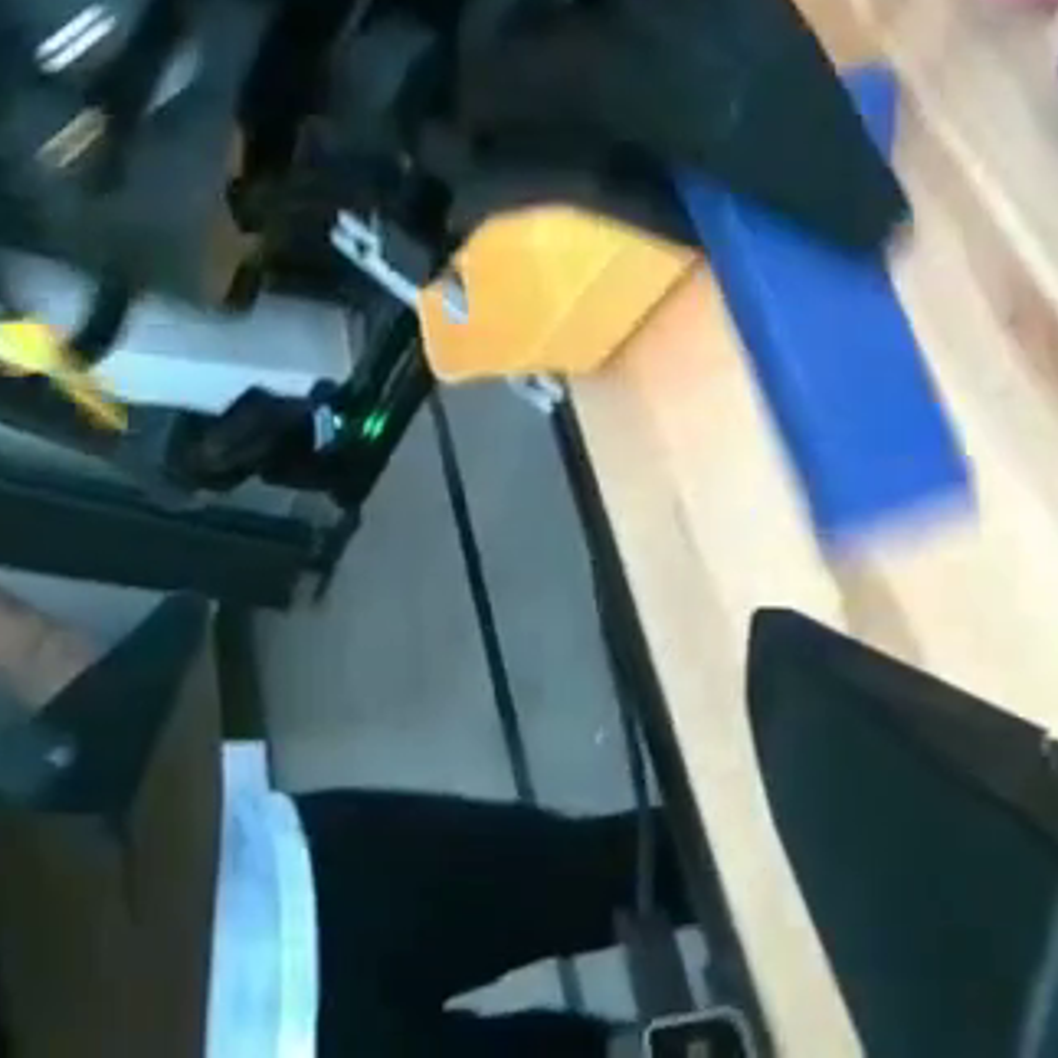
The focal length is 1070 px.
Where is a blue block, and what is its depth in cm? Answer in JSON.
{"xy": [810, 293], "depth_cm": 18.0}
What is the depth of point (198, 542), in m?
3.314
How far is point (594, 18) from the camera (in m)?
0.169
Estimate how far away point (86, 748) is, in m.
0.075
